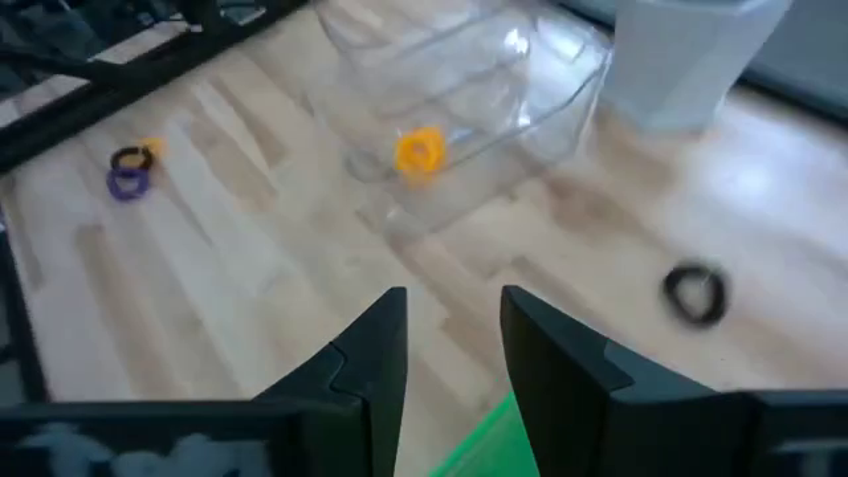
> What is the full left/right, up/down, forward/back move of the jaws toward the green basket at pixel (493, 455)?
38 mm right / 188 mm down / 126 mm forward
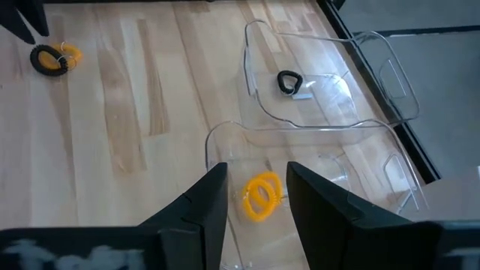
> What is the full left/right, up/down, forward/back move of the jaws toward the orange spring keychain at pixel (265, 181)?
27 mm right / 130 mm down / 206 mm forward
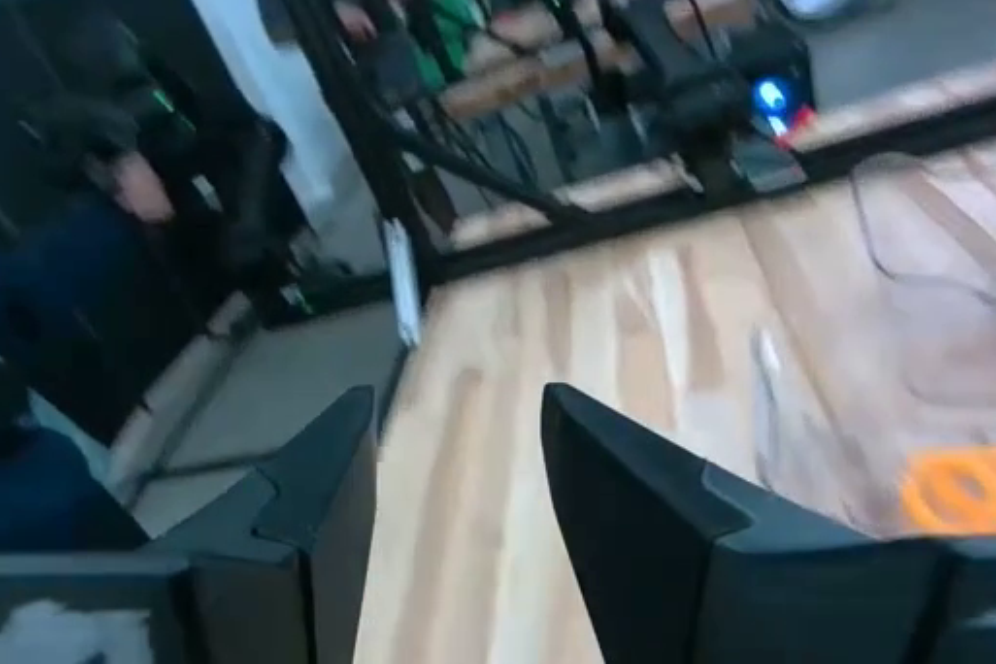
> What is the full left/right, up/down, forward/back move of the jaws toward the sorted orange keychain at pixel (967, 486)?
303 mm right / 161 mm down / 199 mm forward
